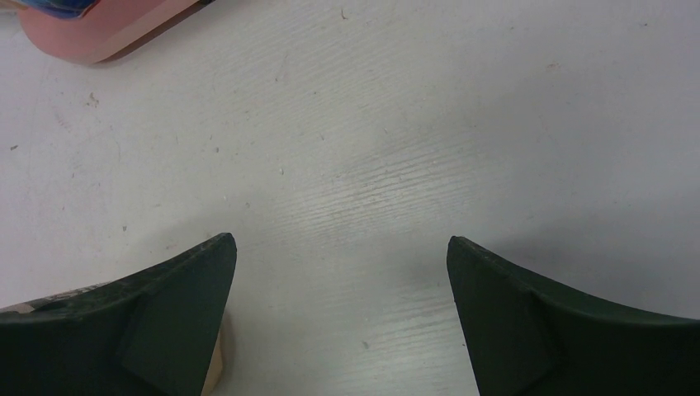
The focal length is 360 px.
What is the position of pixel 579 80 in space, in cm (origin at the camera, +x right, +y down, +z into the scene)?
(12.8, -6.5, 19.6)

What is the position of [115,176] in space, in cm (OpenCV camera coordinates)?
(-20.9, -1.8, 32.0)

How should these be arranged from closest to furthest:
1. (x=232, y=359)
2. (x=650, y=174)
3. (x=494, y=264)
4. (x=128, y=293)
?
1. (x=128, y=293)
2. (x=494, y=264)
3. (x=650, y=174)
4. (x=232, y=359)

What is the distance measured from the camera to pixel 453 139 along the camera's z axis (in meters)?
0.22

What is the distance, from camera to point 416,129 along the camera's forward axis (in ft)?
0.74

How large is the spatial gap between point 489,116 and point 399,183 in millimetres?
67

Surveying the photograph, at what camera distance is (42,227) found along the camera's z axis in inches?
13.97

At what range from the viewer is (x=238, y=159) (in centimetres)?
27.4

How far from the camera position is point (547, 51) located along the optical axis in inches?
7.93

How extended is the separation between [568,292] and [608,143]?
0.473ft

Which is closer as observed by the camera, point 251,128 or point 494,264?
point 494,264

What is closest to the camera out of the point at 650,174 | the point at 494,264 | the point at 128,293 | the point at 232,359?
the point at 128,293

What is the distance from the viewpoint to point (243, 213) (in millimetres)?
271

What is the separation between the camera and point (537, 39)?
204 mm

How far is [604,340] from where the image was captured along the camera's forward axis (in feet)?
0.19

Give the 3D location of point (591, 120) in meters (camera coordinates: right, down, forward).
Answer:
(0.133, -0.042, 0.193)

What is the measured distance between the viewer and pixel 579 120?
19.5 cm

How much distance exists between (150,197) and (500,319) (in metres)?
0.30

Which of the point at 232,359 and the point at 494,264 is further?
the point at 232,359

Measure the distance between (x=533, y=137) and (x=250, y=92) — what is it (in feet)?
0.65

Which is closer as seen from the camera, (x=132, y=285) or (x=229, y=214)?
(x=132, y=285)

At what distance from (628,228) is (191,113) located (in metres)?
0.31
